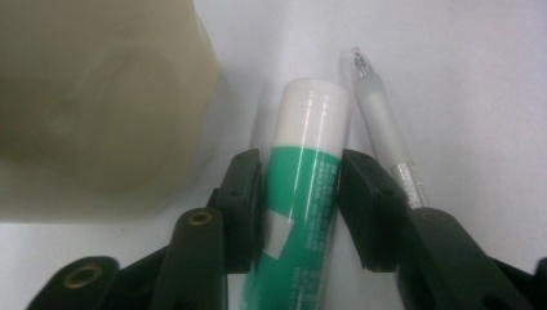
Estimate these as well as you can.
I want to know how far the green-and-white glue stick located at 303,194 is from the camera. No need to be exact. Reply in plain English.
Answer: The green-and-white glue stick located at 303,194 has a depth from the camera of 90 mm.
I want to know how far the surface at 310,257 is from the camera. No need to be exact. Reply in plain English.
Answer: The surface at 310,257 has a depth from the camera of 84 mm.
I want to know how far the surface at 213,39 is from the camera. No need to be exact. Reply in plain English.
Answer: The surface at 213,39 has a depth from the camera of 135 mm.
